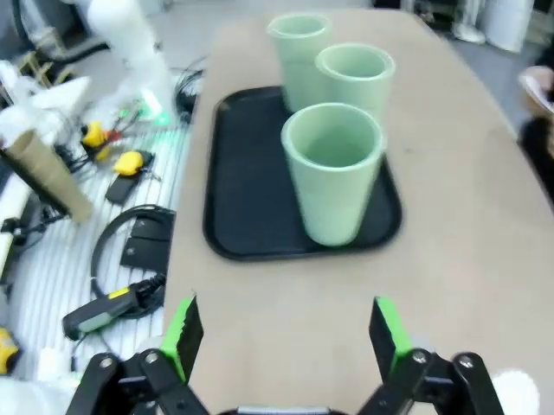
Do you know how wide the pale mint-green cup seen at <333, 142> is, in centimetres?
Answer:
8.5 centimetres
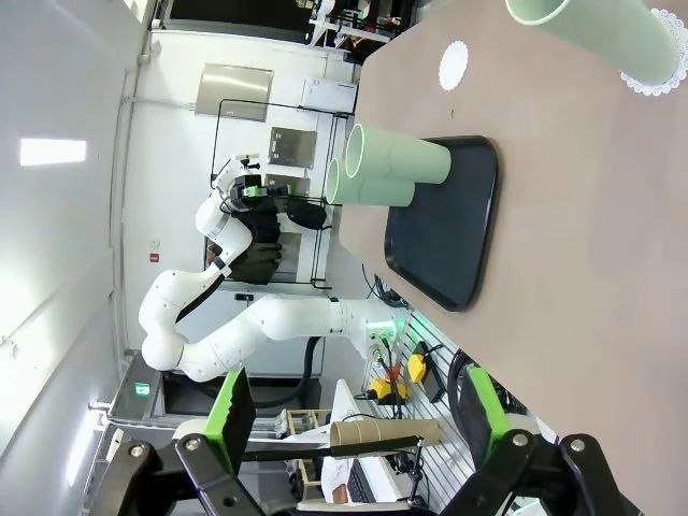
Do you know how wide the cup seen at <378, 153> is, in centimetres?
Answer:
7.0 centimetres
